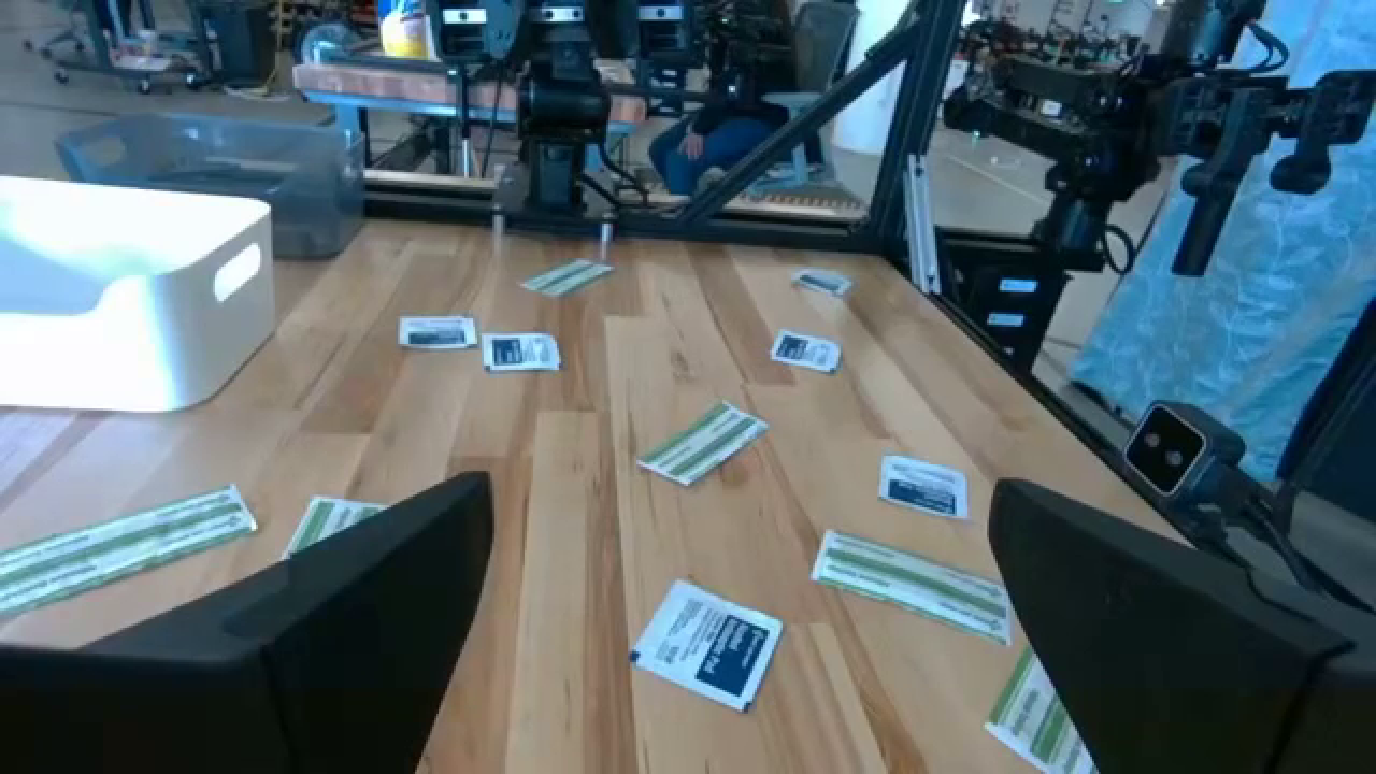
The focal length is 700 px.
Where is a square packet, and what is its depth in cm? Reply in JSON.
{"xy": [714, 641], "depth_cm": 28.5}
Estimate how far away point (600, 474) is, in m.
0.373
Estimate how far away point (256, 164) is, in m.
0.612
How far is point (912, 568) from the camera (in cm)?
33.7
